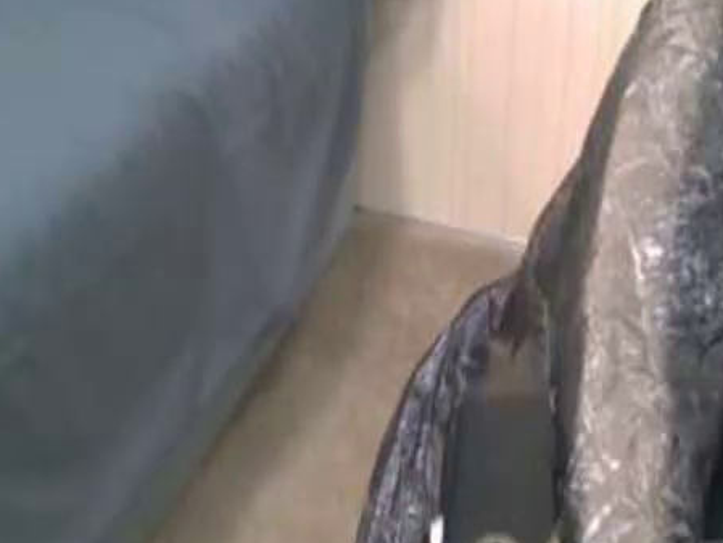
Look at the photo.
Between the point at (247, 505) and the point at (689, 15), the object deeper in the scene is the point at (247, 505).
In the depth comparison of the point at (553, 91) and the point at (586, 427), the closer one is the point at (586, 427).
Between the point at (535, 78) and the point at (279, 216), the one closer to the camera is the point at (279, 216).
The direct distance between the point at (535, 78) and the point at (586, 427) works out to 84 cm.
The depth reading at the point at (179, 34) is 63 cm.
